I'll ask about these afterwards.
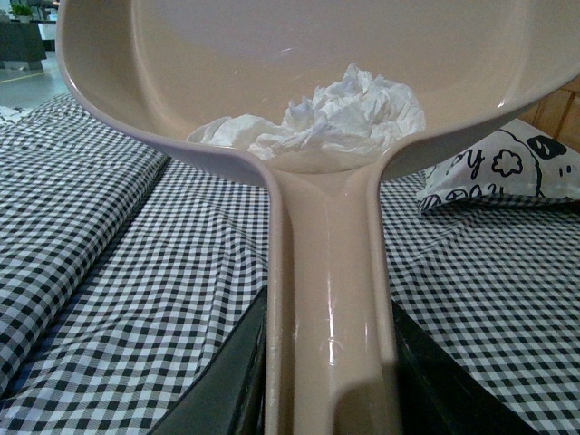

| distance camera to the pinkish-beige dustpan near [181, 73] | 19.0 cm. |
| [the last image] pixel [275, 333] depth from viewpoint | 7.4 cm. |
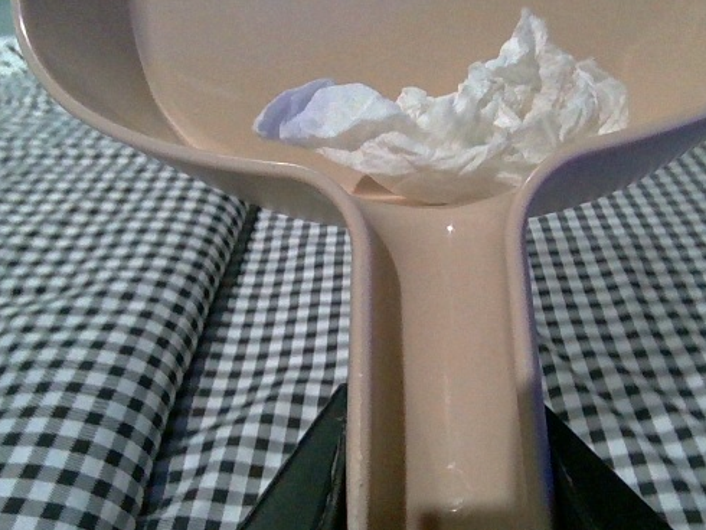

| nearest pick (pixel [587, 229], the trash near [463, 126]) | The trash near [463, 126]. |
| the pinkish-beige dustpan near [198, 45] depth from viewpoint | 19.4 cm. |
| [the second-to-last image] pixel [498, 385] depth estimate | 44.5 cm. |
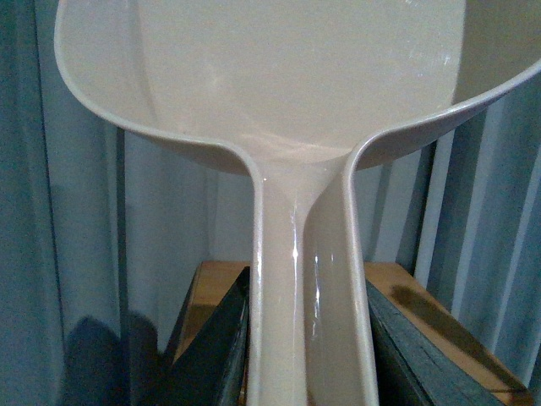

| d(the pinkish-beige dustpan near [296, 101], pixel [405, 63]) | 5.9 cm. |
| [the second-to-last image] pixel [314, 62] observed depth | 18.6 cm. |
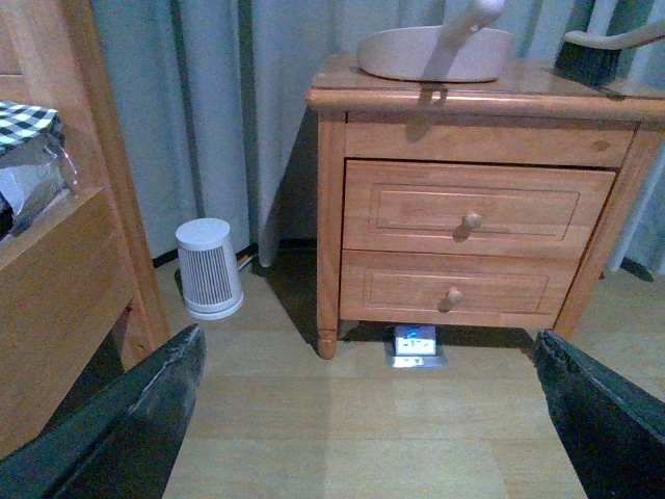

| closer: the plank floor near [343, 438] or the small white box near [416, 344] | The plank floor. |
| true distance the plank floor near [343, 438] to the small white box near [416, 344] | 22.8 cm. |
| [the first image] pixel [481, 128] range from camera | 9.6 cm. |
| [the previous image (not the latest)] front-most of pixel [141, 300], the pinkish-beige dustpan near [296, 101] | The pinkish-beige dustpan near [296, 101]. |
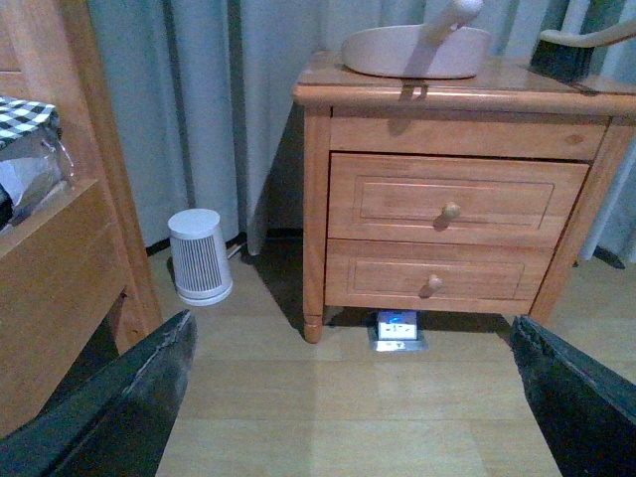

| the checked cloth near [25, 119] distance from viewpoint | 43.9 cm. |
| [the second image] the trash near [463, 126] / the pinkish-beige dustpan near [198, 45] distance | 10.1 cm. |
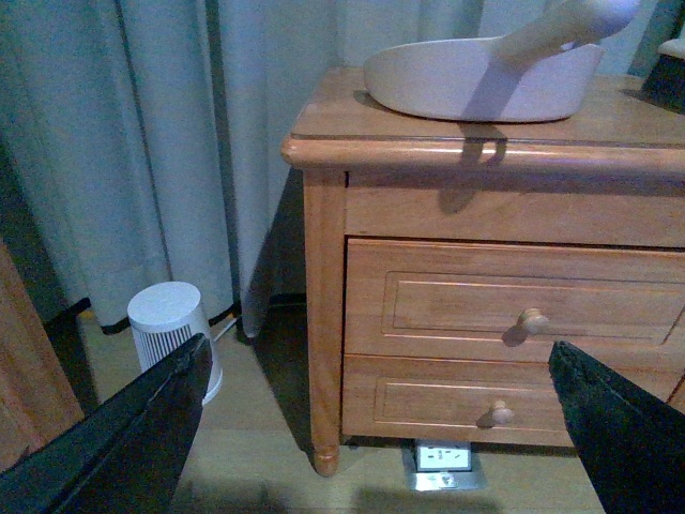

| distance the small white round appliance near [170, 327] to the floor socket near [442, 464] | 44.1 cm. |
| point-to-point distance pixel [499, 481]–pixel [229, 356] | 50.9 cm. |
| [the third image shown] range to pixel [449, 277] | 79.6 cm. |
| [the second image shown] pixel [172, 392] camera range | 45.2 cm. |
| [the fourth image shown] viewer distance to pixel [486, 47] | 53.3 cm. |
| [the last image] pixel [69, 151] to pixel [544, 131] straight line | 62.7 cm. |
